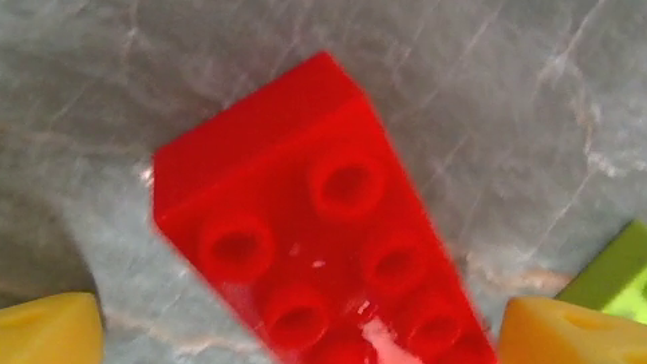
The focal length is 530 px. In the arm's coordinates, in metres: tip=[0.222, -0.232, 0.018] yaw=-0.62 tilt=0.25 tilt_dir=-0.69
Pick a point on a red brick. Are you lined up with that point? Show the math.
Red brick: pixel (327, 244)
Where the gripper would land: (298, 319)
Error right in the image ≈ 0.002 m
Error up in the image ≈ 0.025 m
Image right, in the arm's axes = (cos(yaw), sin(yaw)) = (cos(-0.62), sin(-0.62)) = (0.814, -0.581)
Image up, in the arm's axes = (-sin(yaw), cos(yaw)) = (0.581, 0.814)
Move = error right × image right + error up × image up = 0.002 × (0.814, -0.581) + 0.025 × (0.581, 0.814) = (0.016, 0.019) m
Target = tip + move = (0.222, -0.232) + (0.016, 0.019) = (0.238, -0.213) m
Distance to move = √(0.016² + 0.019²) = 0.025 m
Lined up (within 0.02 m)? 0.025 ≥ 0.02, so no
